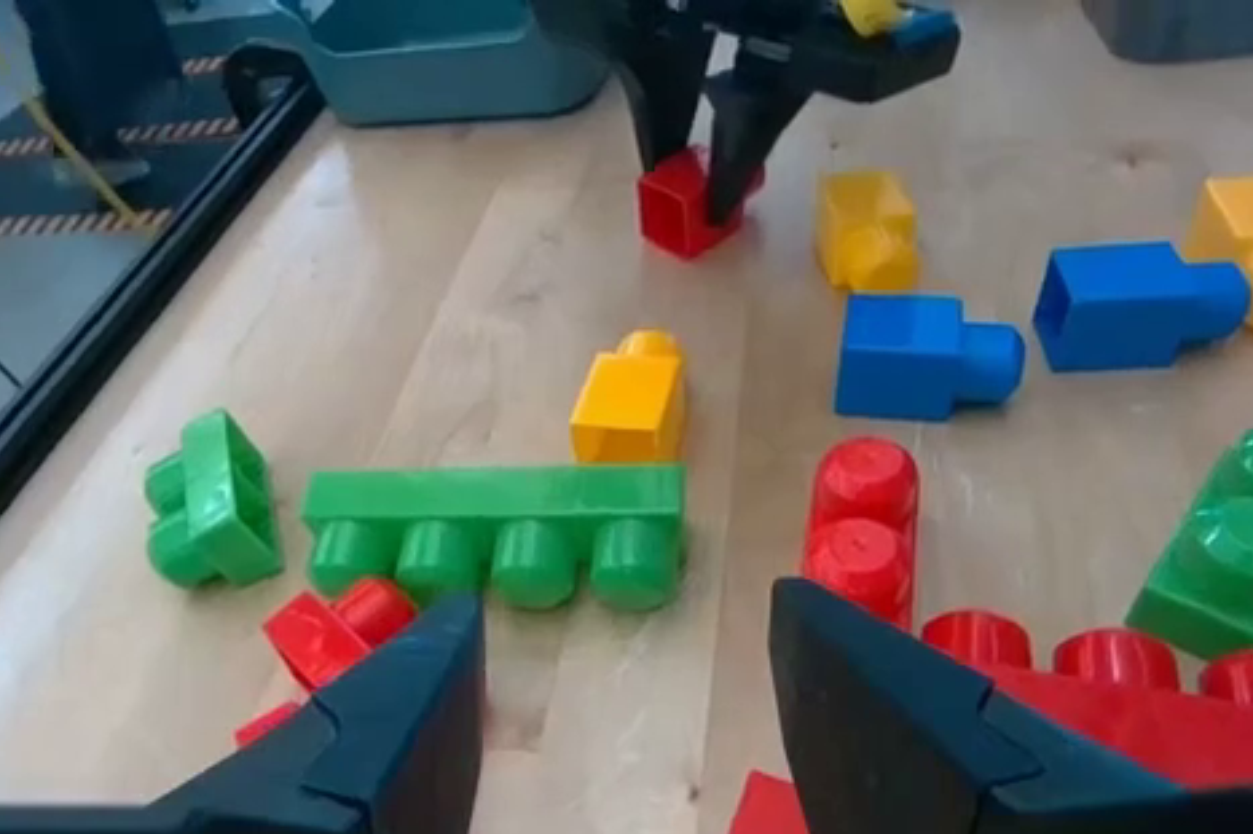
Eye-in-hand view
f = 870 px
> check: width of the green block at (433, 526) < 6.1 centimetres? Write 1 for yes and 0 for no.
1
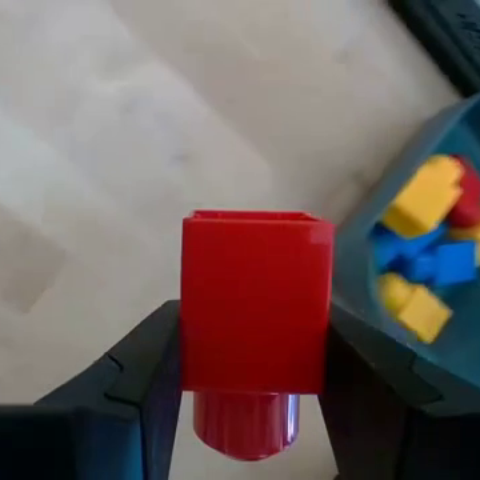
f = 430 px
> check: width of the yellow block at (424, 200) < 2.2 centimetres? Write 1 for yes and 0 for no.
0
